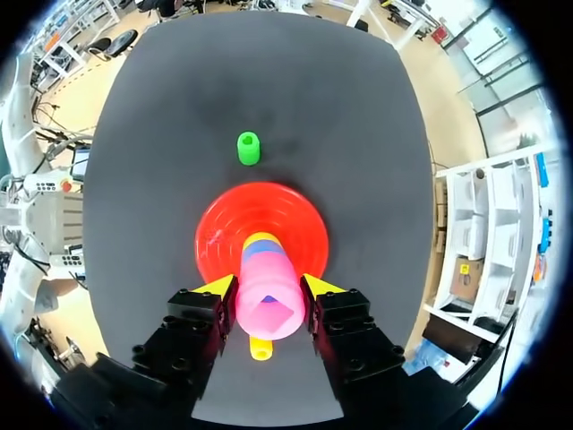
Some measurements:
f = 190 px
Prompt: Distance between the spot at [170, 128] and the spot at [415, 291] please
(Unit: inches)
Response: roughly 20.3 inches

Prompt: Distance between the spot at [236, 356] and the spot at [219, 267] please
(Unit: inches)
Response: roughly 6.7 inches

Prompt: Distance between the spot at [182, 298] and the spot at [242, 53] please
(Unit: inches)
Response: roughly 14.5 inches

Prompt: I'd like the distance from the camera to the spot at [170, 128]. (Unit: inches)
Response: roughly 9.4 inches

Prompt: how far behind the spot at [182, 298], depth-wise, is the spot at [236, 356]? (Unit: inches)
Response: roughly 6.4 inches

